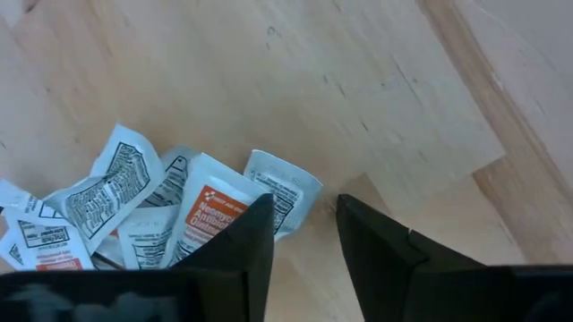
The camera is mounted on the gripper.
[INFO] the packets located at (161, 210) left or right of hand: left
